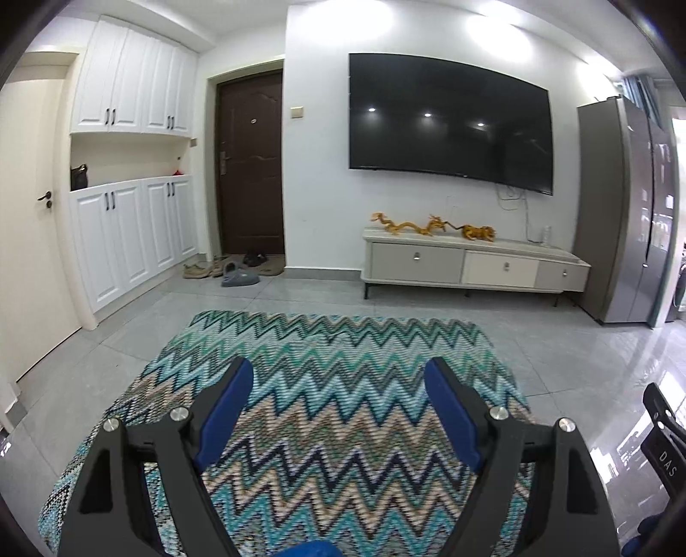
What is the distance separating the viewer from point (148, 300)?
5.404 ft

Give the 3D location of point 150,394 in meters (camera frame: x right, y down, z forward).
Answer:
(-0.277, 0.155, 0.289)

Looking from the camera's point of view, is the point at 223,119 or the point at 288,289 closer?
the point at 288,289

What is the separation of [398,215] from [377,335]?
145.2 centimetres

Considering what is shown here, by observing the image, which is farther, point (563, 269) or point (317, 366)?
point (563, 269)

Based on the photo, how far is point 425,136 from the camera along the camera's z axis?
4.746ft

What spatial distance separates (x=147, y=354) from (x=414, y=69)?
2364mm

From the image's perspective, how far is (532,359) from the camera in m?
1.027

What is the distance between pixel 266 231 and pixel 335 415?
2472 millimetres

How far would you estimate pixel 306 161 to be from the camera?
5.508ft

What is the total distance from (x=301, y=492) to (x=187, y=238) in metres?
2.653

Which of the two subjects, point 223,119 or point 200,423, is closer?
point 200,423

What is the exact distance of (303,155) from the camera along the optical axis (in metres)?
1.665

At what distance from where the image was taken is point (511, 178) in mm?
1454

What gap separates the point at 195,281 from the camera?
1.991 m

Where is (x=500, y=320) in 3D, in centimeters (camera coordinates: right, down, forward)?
(99.1, 19.4, 139.7)

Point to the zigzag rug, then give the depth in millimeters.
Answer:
(334, 342), 434 millimeters

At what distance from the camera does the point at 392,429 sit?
269 mm
